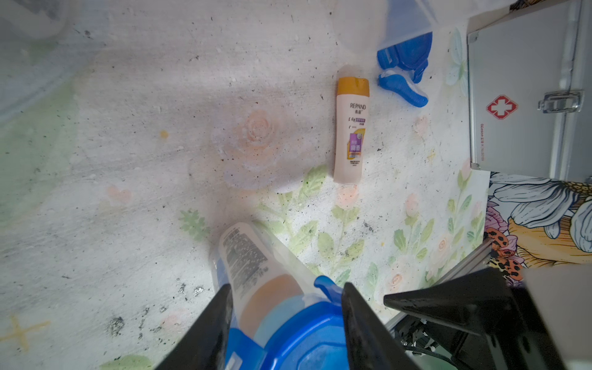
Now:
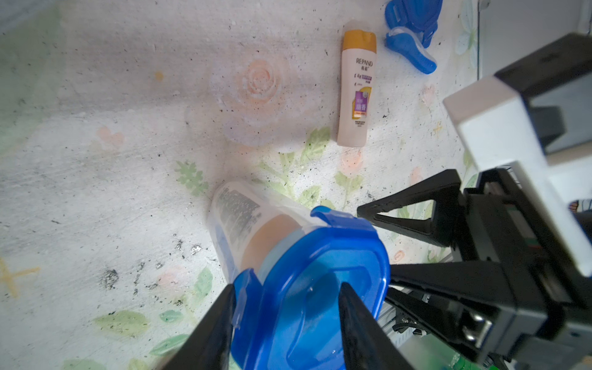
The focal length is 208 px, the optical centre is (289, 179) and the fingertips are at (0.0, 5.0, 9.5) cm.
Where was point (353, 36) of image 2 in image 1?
[347, 83]
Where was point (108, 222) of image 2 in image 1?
[115, 273]
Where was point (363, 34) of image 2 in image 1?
[356, 80]
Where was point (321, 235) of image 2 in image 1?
[322, 310]
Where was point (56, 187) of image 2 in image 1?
[67, 245]
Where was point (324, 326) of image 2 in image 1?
out of view
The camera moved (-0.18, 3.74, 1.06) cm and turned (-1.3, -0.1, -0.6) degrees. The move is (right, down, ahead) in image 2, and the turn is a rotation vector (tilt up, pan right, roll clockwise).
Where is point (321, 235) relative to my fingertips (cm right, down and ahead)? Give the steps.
Same point in image 1: (322, 310)
Lens distortion: small
With the camera's turn undone = (322, 310) rotated by (1.3, 0.1, 0.6) degrees = (321, 304)
Parallax in y = 304 - 235 = 69 px
Pixels from centre = 304 - 179 = 125 px
Depth = (focal length * move down - pixels from centre * move ahead) / parallax = (208 * 3.74 - 125 * 1.06) / 69 = (777.92 - 132.5) / 69 = 645.42 / 69 = 9.4 cm
Right of the camera = (x - centre x) * depth / focal length = (321 - 289) * 9.4 / 208 = 1.4 cm
Down from the camera = (y - centre y) * depth / focal length = (235 - 179) * 9.4 / 208 = 2.5 cm
Offset = (right, down, depth) - fingertips = (1.4, 2.5, 9.4) - (0.0, 5.0, 9.5) = (1.4, -2.5, -0.1) cm
Between the fingers? no
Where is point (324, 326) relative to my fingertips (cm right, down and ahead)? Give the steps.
Same point in image 1: out of view, so can't triangulate
Depth ~ 10.3 cm
Right of the camera ~ 1.7 cm
Down from the camera ~ 6.9 cm
Offset = (right, down, depth) - fingertips = (1.7, 6.9, 10.3) - (0.0, 5.0, 9.5) = (1.7, 1.9, 0.8) cm
Between the fingers? no
